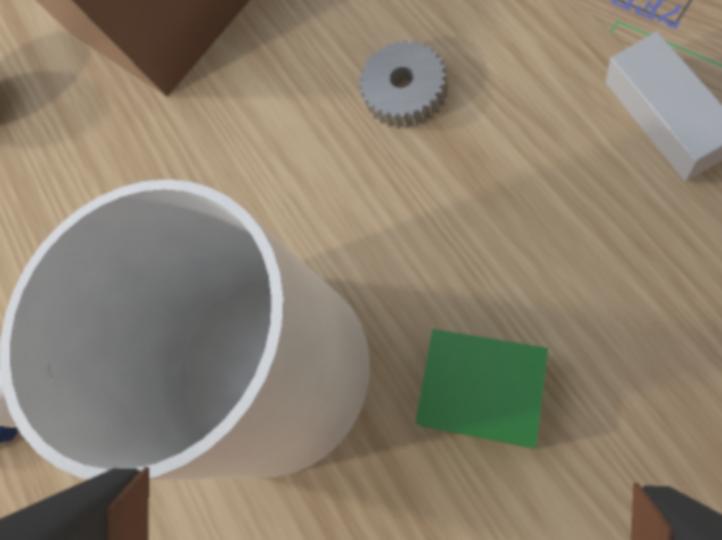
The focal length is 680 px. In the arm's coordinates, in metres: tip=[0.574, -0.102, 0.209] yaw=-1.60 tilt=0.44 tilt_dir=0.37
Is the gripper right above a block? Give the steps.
Block: at (483, 387)
Spot straight below the gripper: (465, 492)
Gap right in the picture ≈ 0.009 m
Gap up in the picture ≈ 0.037 m
Picture right, in the arm's axes = (cos(yaw), sin(yaw)) = (cos(-1.60), sin(-1.60)) = (-0.029, -1.000)
Picture up, in the arm's axes = (-sin(yaw), cos(yaw)) = (1.000, -0.029)
Move = gap right * picture right + gap up * picture up = 0.009 * (-0.029, -1.000) + 0.037 * (1.000, -0.029) = (0.037, -0.010) m
Target = tip + move = (0.574, -0.102) + (0.037, -0.010) = (0.611, -0.112) m
Distance to move = sqrt(0.037^2 + (-0.010)^2) = 0.038 m
Lined up (within 0.02 m)? 0.038 >= 0.02, so no
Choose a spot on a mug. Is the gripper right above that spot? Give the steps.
Mug: at (174, 344)
Spot straight below the gripper: (465, 492)
Gap right in the picture ≈ -0.119 m
Gap up in the picture ≈ 0.054 m
Picture right, in the arm's axes = (cos(yaw), sin(yaw)) = (cos(-1.60), sin(-1.60)) = (-0.029, -1.000)
Picture up, in the arm's axes = (-sin(yaw), cos(yaw)) = (1.000, -0.029)
Move = gap right * picture right + gap up * picture up = -0.119 * (-0.029, -1.000) + 0.054 * (1.000, -0.029) = (0.057, 0.117) m
Target = tip + move = (0.574, -0.102) + (0.057, 0.117) = (0.631, 0.015) m
Distance to move = sqrt(0.057^2 + 0.117^2) = 0.130 m
Lined up (within 0.02 m)? 0.130 >= 0.02, so no
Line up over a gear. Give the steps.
Gear: at (408, 97)
Spot straight below the gripper: (465, 492)
Gap right in the picture ≈ -0.024 m
Gap up in the picture ≈ 0.164 m
Picture right, in the arm's axes = (cos(yaw), sin(yaw)) = (cos(-1.60), sin(-1.60)) = (-0.029, -1.000)
Picture up, in the arm's axes = (-sin(yaw), cos(yaw)) = (1.000, -0.029)
Move = gap right * picture right + gap up * picture up = -0.024 * (-0.029, -1.000) + 0.164 * (1.000, -0.029) = (0.165, 0.019) m
Target = tip + move = (0.574, -0.102) + (0.165, 0.019) = (0.739, -0.083) m
Distance to move = sqrt(0.165^2 + 0.019^2) = 0.166 m
Already lined up (within 0.02 m)? 0.166 >= 0.02, so no
